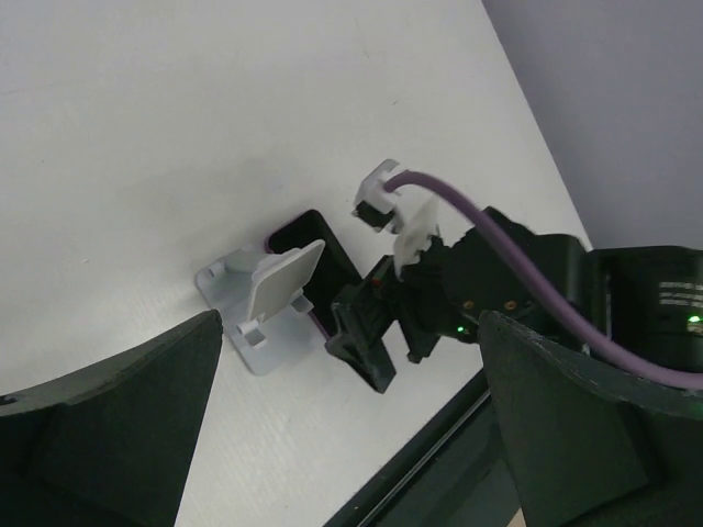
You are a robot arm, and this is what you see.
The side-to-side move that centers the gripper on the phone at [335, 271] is 18mm left.
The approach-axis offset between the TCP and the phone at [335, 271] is 197mm.
